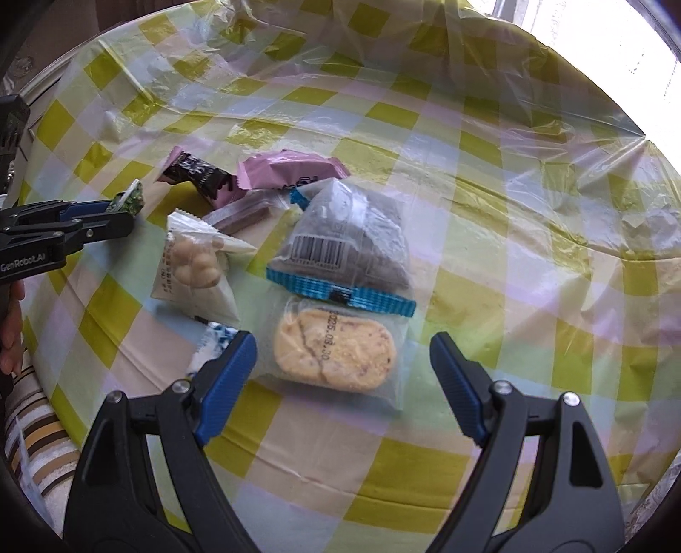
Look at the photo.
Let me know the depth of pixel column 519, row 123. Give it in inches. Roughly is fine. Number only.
11
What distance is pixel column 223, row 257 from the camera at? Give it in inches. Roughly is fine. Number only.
6
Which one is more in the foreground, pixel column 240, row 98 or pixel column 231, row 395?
pixel column 231, row 395
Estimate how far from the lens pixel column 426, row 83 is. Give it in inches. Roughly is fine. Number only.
13
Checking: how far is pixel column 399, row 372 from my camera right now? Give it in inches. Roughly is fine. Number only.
5
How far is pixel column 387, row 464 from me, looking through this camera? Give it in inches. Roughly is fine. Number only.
4
